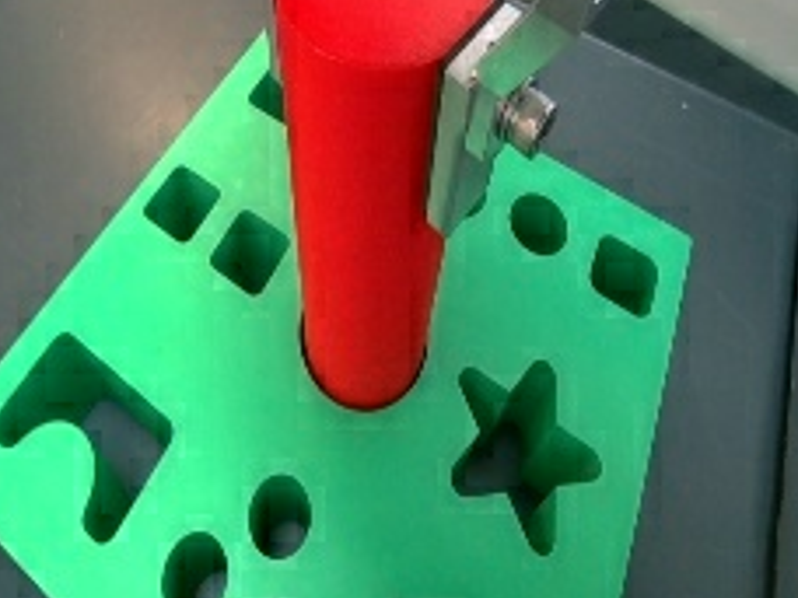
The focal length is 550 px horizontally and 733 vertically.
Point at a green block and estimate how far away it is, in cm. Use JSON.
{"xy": [173, 536], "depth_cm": 18.7}
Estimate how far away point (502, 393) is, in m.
0.217
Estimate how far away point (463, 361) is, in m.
0.219
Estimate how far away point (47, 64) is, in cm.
36.0
